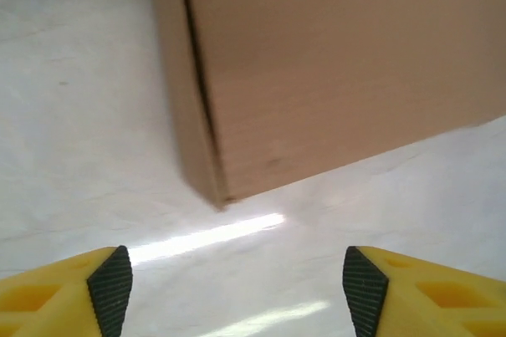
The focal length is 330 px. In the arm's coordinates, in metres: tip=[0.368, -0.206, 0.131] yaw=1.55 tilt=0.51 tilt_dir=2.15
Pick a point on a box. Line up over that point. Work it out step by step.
Box: at (319, 54)
Where the gripper would land: (155, 170)
Offset right in the image ~ 0.072 m
Offset up in the image ~ 0.064 m
Image right, in the arm's axes = (cos(yaw), sin(yaw)) = (cos(1.55), sin(1.55)) = (0.021, 1.000)
Image up, in the arm's axes = (-sin(yaw), cos(yaw)) = (-1.000, 0.021)
Move = offset right * image right + offset up * image up = 0.072 * (0.021, 1.000) + 0.064 * (-1.000, 0.021) = (-0.062, 0.073) m
New position = tip + move = (0.368, -0.206) + (-0.062, 0.073) = (0.306, -0.133) m
Length of the move = sqrt((-0.062)**2 + 0.073**2) = 0.096 m
Lined up before the move (within 0.02 m)? 0.096 >= 0.02, so no
